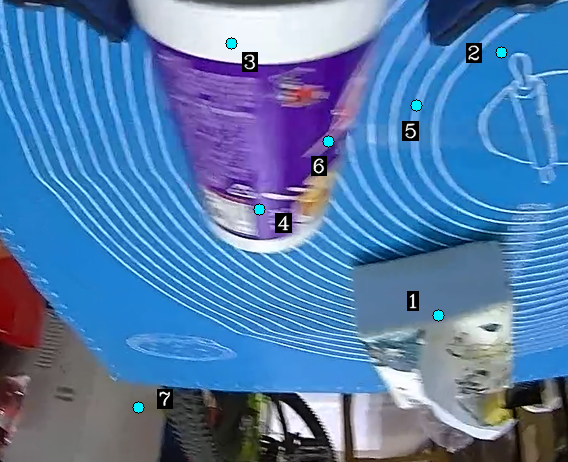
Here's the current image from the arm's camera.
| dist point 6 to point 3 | 0.053 m |
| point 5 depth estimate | 0.216 m |
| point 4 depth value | 0.177 m |
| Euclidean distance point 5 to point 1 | 0.117 m |
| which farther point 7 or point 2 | Point 7 |
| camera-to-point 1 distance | 0.271 m |
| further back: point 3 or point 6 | Point 6 |
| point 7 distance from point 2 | 1.558 m |
